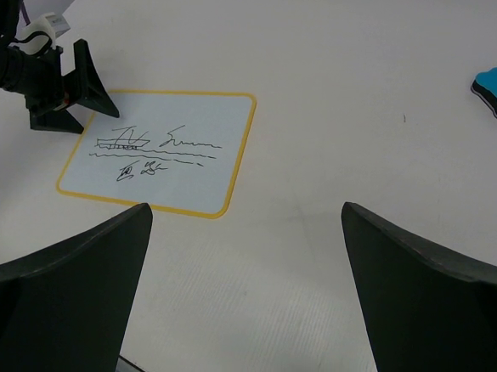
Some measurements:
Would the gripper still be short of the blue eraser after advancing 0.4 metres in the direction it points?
no
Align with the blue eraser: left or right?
right
